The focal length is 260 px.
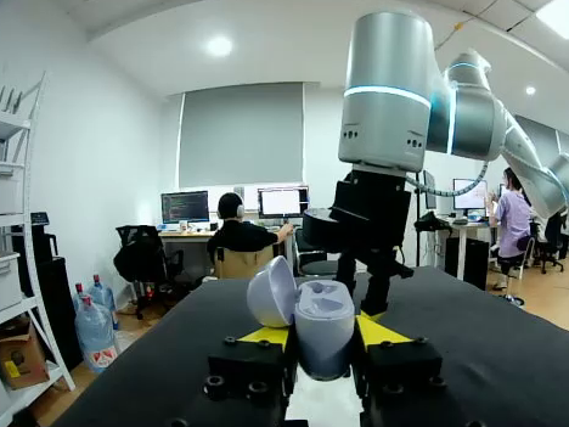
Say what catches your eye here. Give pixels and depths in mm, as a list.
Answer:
- case [324,340]: 92 mm

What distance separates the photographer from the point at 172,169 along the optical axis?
301.0 cm

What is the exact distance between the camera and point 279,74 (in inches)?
106.01

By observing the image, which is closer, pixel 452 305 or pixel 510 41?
pixel 452 305

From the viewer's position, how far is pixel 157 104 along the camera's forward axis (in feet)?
9.22

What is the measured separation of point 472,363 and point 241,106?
3208mm

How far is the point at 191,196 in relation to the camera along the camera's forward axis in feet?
8.94

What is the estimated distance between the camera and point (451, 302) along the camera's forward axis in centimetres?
39.8

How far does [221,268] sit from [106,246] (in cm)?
130.5

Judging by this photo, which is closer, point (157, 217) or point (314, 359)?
point (314, 359)

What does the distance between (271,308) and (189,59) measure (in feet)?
9.20

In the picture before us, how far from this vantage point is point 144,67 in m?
2.11

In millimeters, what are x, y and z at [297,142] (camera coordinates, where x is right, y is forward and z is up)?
(135, 2923, 825)

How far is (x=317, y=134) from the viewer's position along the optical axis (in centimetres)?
291.3

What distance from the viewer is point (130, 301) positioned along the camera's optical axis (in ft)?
7.36

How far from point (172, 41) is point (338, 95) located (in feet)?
6.69

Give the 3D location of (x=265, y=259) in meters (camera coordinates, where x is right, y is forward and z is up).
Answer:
(-0.134, 1.761, -0.318)

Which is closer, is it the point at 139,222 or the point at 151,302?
the point at 151,302
